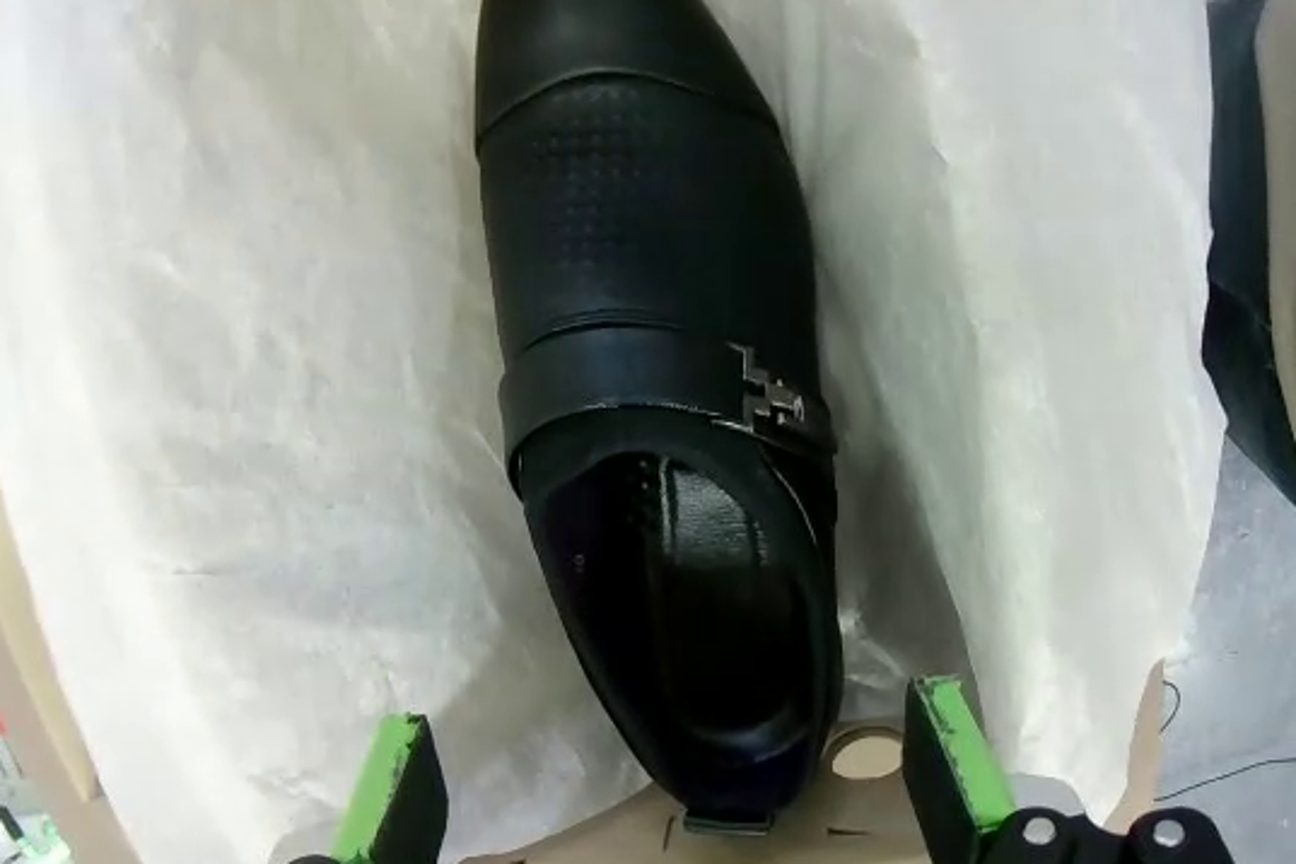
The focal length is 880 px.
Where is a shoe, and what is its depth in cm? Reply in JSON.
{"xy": [664, 418], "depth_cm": 19.5}
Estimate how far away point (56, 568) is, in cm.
28.4
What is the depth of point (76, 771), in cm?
33.5
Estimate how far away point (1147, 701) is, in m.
0.30
